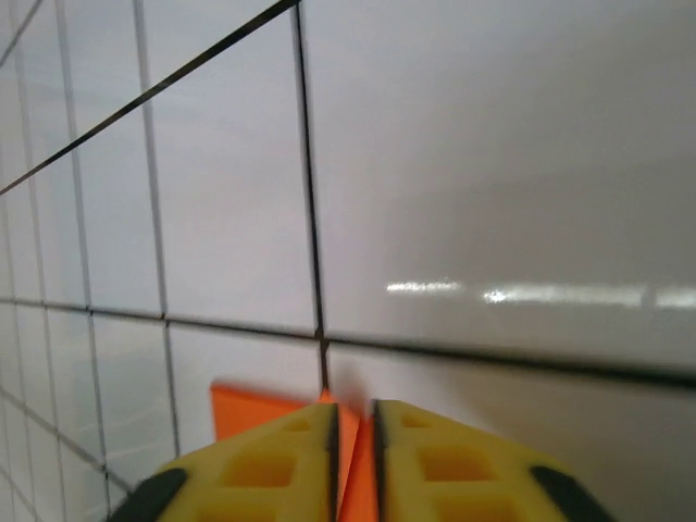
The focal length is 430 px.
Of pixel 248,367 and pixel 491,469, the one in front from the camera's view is pixel 491,469.
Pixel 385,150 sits 10.7 cm from the camera.
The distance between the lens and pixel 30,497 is 40.7 cm.
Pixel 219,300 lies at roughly 16.2 cm from the camera.
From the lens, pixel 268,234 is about 14.0 cm away.
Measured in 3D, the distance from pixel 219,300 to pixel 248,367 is 2.8 cm.
